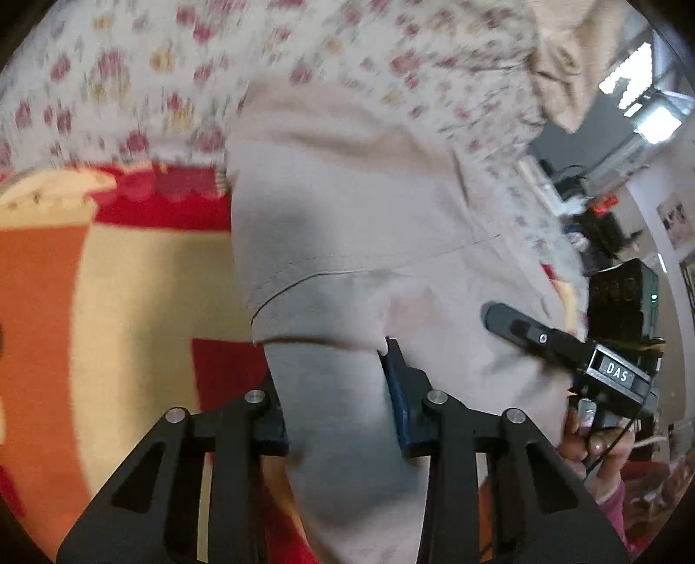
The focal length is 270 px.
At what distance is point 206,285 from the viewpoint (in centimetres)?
16.5

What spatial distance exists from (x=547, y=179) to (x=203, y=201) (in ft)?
2.51

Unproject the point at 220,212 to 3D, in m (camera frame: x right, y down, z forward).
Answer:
(-0.104, -0.061, 0.204)

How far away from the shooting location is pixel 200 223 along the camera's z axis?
0.618 feet

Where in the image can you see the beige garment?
(347, 225)

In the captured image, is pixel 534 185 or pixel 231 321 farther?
pixel 534 185

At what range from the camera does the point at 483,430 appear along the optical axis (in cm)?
6.3

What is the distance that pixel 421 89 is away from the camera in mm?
284

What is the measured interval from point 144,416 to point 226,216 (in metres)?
0.16

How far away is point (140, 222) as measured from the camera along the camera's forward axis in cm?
16.4

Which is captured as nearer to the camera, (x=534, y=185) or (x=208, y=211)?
(x=208, y=211)

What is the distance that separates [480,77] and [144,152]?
49.8 centimetres

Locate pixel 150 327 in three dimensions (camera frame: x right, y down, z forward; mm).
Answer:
(-118, 26, 131)

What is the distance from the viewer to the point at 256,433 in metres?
0.07

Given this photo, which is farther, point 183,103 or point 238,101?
point 238,101

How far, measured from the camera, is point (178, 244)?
0.560 feet

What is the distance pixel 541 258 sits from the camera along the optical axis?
342 mm

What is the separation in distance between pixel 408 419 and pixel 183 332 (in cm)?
13.7

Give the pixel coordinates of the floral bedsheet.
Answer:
(130, 86)
